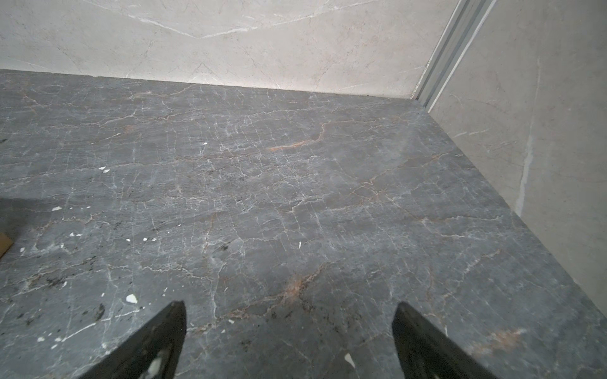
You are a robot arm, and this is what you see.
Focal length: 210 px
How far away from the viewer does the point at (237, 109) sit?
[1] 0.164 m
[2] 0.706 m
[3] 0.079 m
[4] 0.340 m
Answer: 4
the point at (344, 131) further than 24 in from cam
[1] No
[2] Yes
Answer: 1
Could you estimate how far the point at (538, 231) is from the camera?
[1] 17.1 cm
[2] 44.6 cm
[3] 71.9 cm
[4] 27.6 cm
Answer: 4
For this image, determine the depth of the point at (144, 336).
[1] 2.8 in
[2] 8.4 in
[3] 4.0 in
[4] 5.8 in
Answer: 1
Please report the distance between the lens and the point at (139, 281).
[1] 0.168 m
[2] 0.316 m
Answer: 1
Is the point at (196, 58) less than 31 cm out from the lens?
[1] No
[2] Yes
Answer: 1
